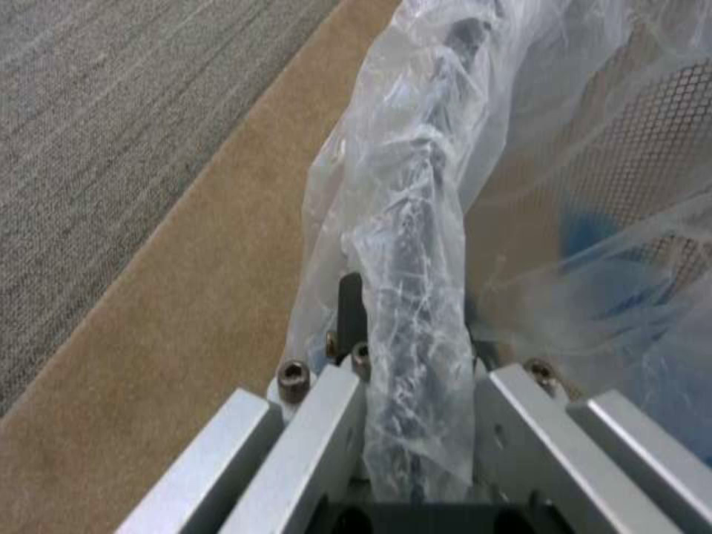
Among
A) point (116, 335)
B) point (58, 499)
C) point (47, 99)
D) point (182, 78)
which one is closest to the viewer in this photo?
point (58, 499)

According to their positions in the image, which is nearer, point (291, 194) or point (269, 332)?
point (269, 332)

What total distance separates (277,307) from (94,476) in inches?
9.45

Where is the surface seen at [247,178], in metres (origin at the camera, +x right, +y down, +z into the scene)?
(-0.167, -0.104, 0.553)

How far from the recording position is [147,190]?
19.61 inches

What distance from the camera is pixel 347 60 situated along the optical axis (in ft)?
2.392

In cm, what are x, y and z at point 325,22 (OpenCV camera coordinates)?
(-6.4, -38.4, 75.1)

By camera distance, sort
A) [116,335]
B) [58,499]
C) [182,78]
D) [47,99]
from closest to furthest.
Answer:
[58,499]
[116,335]
[47,99]
[182,78]

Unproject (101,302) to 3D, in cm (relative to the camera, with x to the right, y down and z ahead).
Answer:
(-30.3, 3.1, 42.5)

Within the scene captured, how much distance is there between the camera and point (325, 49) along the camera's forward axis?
71.8 cm

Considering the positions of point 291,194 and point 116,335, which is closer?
point 116,335

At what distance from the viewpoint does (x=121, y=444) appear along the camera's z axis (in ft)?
1.260

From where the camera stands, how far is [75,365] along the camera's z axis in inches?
15.51

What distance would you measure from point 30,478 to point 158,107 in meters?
0.394

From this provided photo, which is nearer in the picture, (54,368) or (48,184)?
(54,368)

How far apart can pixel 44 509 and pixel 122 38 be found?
509 mm

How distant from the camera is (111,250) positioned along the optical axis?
455 mm

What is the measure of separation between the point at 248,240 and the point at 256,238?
1.2cm

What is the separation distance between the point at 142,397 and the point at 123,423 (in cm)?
2.5

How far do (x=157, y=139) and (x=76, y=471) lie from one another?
0.341 metres

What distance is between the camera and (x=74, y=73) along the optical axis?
1.717 ft

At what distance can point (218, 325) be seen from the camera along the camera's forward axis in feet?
1.517

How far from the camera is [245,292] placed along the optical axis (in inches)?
19.29
